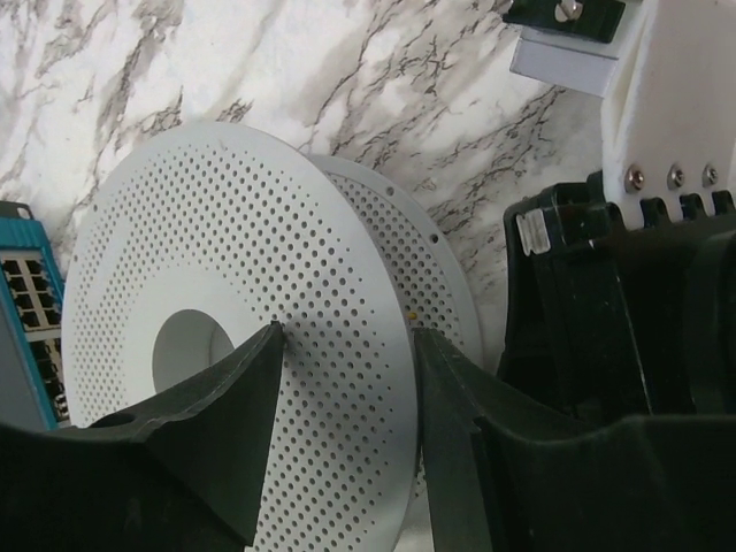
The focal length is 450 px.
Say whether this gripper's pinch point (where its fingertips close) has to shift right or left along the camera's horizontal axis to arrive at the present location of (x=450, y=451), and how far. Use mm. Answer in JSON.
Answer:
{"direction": "right", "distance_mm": 22}

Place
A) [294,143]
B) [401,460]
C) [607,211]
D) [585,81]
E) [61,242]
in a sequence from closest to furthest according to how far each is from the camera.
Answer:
[607,211]
[585,81]
[401,460]
[294,143]
[61,242]

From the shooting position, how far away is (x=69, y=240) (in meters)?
0.333

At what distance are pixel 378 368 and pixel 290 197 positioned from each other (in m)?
0.065

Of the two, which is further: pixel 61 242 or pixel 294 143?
pixel 61 242

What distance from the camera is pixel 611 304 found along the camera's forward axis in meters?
0.088

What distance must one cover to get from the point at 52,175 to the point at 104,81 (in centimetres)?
8.8

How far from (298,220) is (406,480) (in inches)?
3.58

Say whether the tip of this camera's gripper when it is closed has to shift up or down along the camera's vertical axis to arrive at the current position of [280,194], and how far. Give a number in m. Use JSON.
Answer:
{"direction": "up", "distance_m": 0.049}

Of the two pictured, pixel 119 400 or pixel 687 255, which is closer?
pixel 687 255

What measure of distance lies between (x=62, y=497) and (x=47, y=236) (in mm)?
377

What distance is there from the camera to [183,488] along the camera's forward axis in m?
0.065

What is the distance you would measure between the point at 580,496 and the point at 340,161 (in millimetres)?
198

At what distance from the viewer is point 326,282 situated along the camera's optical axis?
149 millimetres

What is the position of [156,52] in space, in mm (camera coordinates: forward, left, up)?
(284, 136, 146)

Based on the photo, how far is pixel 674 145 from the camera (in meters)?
0.101

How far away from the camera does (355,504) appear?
0.148 m

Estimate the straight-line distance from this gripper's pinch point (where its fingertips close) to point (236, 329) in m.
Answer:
0.049

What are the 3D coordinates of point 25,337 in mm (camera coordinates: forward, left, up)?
(297, 230, -37)

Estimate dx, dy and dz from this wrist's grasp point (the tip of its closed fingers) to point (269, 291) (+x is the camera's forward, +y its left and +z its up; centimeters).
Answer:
(1.0, 2.9, 1.5)

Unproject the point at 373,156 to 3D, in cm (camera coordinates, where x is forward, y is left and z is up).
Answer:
(21.9, -0.1, 6.1)

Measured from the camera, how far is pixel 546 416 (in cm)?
7.5

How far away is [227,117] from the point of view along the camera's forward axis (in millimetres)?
260

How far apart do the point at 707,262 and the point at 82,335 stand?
237 mm

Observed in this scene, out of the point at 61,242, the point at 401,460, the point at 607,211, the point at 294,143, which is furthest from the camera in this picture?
the point at 61,242

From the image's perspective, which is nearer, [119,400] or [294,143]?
[119,400]

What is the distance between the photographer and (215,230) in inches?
6.70
